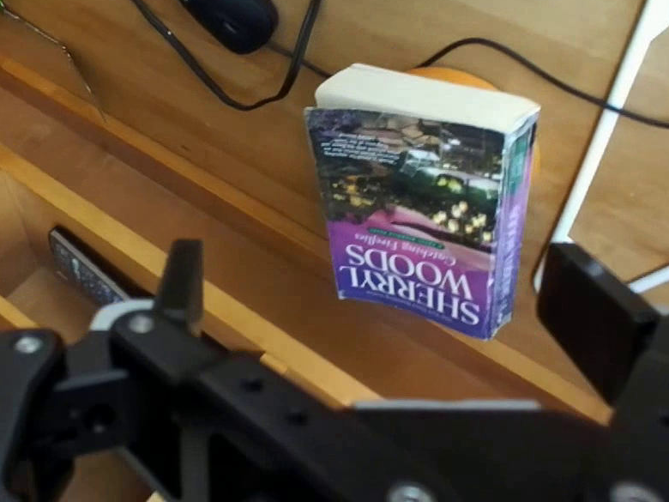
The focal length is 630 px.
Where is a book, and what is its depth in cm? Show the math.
Position in the image: (419, 138)
Endpoints: (318, 181), (523, 222)
Size in the image = sqrt((523 - 318)^2 + (222 - 181)^2) = 209 px
Actual size: about 11.3 cm
Depth = focal length * actual size / size in the image = 630 * 11.3 / 209 = 34.1 cm
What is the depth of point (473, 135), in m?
0.297
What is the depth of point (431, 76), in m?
0.370
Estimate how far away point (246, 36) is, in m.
0.431
